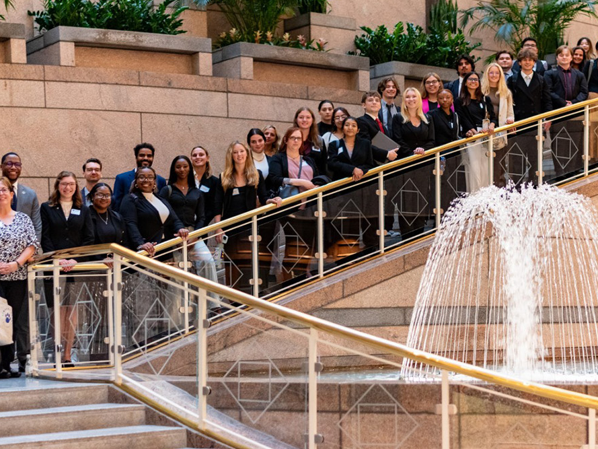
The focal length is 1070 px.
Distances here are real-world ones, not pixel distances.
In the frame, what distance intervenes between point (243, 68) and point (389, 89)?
3.34 metres

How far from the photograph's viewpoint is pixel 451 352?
38.8 feet

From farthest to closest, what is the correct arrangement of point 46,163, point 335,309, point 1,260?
point 46,163
point 335,309
point 1,260

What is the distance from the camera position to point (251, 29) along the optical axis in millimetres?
16819

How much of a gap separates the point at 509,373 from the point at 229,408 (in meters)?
3.98

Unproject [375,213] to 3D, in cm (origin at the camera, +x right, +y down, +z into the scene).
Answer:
(84, -12, 1178)

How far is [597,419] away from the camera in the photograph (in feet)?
22.5

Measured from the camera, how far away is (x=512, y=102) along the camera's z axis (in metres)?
13.4

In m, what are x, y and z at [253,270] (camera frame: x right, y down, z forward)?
(-0.45, 0.46, 10.71)

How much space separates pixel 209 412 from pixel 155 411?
501 millimetres

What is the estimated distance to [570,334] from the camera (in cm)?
1275

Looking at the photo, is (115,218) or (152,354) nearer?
(152,354)

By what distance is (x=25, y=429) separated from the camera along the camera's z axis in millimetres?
7829

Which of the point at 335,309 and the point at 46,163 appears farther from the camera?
the point at 46,163

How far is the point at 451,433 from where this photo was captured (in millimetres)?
7209

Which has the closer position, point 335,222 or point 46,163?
point 335,222

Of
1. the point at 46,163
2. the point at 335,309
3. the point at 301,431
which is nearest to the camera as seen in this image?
the point at 301,431

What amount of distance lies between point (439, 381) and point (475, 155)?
18.2 feet

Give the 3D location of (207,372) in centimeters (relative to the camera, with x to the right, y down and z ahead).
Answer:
(-70, 113, 815)

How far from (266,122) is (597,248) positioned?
5.11 meters

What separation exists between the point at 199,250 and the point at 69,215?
1298 mm

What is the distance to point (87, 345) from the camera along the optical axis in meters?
9.27

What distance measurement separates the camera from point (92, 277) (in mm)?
9315
